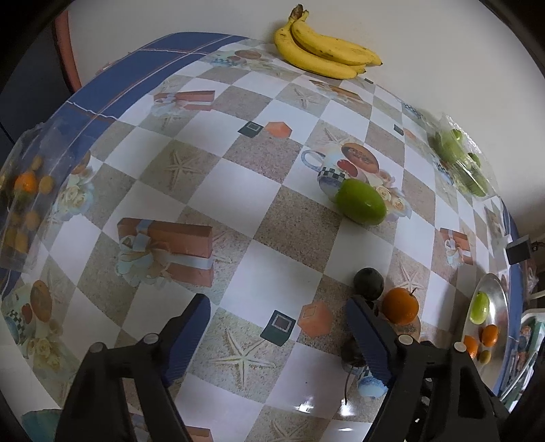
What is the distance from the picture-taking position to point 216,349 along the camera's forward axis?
0.14 meters

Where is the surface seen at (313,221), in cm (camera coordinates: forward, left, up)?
(19.0, -3.4, 1.7)

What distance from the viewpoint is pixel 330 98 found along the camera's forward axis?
26.0 centimetres

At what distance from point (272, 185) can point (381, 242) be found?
0.12 m

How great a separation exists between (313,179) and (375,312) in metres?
0.14

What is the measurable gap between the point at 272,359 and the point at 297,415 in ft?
0.20

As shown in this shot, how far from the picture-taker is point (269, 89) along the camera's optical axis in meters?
0.24

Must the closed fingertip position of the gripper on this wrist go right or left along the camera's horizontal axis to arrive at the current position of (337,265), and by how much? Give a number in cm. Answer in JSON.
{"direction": "right", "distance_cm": 5.5}

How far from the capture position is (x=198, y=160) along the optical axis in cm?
18.8

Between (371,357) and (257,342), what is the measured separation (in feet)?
0.32

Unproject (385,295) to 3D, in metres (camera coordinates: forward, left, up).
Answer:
(0.180, -0.107, -0.055)

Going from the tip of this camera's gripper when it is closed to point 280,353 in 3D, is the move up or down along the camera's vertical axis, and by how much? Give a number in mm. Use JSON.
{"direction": "down", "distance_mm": 55}

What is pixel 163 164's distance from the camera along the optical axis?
180 millimetres

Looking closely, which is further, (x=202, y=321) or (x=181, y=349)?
(x=202, y=321)

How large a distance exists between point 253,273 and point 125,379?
15.3 centimetres

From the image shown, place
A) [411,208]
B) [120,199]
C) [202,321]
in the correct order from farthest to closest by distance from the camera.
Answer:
[411,208] > [120,199] > [202,321]

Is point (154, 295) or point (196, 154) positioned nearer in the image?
point (154, 295)

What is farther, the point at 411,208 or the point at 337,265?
the point at 411,208

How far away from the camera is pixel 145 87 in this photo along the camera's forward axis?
0.705 ft

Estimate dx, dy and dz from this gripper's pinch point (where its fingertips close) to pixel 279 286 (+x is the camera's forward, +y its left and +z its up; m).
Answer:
(0.035, -0.003, -0.003)

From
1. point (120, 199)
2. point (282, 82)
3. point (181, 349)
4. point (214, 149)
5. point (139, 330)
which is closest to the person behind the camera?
point (181, 349)

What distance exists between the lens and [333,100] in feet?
0.85

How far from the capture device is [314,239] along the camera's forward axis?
0.606ft

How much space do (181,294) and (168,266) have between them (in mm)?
25

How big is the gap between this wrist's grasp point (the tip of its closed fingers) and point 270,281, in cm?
3.5

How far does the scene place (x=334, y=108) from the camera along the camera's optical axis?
9.91 inches

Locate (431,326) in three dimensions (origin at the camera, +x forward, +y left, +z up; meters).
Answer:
(0.179, -0.181, -0.101)
